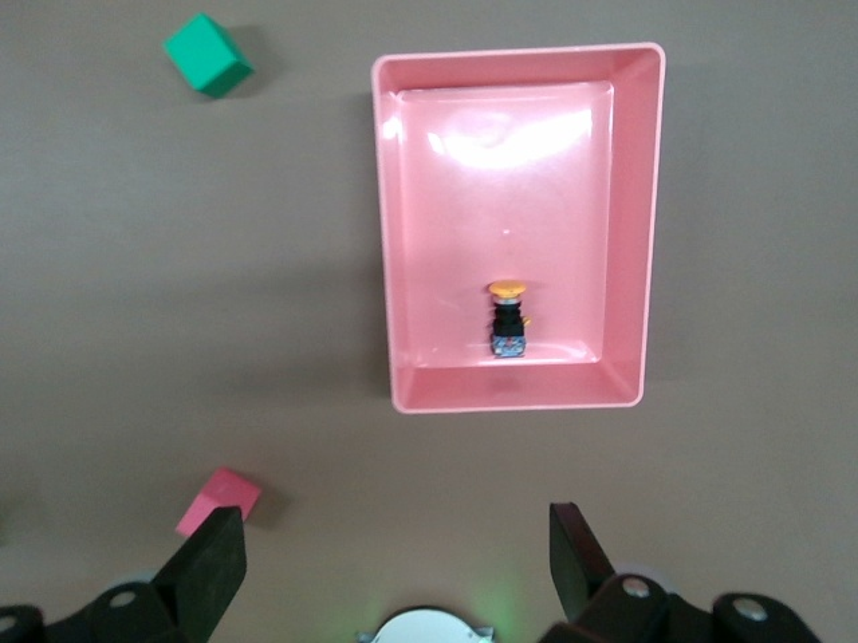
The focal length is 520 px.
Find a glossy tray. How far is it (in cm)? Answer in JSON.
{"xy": [644, 228], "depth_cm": 47.4}
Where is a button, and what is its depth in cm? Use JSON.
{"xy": [507, 315], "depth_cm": 55.4}
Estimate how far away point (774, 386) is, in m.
0.595
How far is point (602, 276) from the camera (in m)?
0.569
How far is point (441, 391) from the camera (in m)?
0.545
